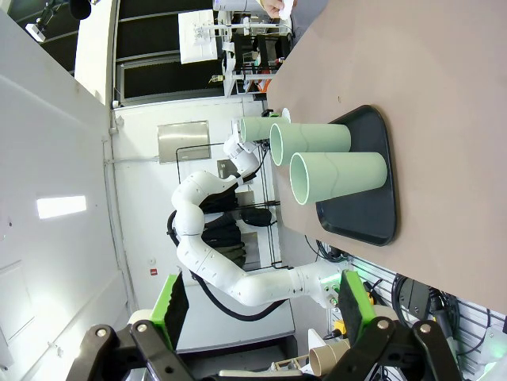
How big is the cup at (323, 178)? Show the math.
True size: about 17.2 cm
Opposite edges: (290, 178), (386, 178)
Size in the image = 386 - 290 = 96 px
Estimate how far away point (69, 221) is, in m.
2.363
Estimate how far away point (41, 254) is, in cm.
176.5
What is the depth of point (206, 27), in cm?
268.4
